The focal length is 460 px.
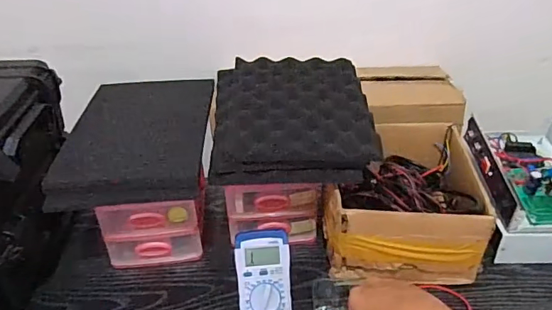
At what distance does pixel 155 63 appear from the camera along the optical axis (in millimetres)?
1436

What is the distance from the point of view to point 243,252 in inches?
22.65

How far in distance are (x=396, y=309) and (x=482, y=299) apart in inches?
8.55

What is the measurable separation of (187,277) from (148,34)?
0.951 m

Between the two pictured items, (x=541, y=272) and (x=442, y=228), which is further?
(x=541, y=272)

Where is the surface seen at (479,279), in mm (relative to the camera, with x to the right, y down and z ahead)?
(282, 172, 636)

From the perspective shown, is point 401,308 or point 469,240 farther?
point 469,240

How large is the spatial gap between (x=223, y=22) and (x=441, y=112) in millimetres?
834

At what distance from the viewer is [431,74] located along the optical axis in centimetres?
108.4

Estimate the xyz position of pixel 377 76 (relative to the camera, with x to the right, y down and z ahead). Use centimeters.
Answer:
(25.1, -19.6, 110.3)

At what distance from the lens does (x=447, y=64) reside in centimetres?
130.2

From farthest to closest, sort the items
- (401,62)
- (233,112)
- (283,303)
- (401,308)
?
1. (401,62)
2. (233,112)
3. (283,303)
4. (401,308)

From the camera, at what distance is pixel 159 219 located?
0.631 metres

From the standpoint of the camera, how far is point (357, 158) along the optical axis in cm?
55.5

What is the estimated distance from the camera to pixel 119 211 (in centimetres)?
64.0

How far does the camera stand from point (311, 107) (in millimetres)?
628

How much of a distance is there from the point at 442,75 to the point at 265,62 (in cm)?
54.2

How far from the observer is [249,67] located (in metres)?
0.734

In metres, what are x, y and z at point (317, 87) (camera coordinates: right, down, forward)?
(0.063, -0.102, 0.673)

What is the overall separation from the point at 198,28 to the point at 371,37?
56.1 cm

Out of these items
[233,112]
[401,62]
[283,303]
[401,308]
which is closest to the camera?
[401,308]

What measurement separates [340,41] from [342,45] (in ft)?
0.049

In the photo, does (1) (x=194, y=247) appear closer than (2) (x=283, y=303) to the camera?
No
